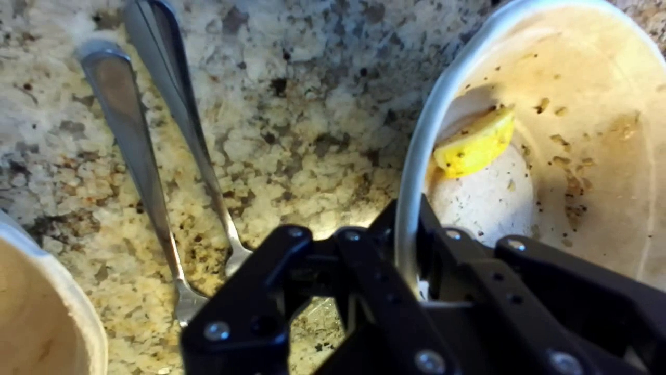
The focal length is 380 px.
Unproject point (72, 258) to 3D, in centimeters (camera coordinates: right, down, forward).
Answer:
(-14.3, 3.8, 20.8)

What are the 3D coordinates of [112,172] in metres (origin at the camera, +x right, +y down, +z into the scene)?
(-0.113, -0.008, 0.194)

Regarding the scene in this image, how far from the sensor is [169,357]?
0.075 meters

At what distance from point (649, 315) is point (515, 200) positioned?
0.161 m

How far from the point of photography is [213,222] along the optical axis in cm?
22.2

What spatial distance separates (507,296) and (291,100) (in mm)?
149

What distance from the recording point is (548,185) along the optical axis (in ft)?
0.794

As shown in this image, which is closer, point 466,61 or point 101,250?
point 466,61

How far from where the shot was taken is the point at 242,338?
0.275 ft

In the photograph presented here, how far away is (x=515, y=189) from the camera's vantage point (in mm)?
244

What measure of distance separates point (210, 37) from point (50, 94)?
0.247ft

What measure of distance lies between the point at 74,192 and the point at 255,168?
9.1cm

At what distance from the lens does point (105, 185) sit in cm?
19.6

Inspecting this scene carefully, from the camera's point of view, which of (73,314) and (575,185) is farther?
(575,185)

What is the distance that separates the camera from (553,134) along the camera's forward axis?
22.6 centimetres

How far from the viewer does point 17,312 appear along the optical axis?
207mm

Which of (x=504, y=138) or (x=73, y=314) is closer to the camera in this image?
(x=73, y=314)
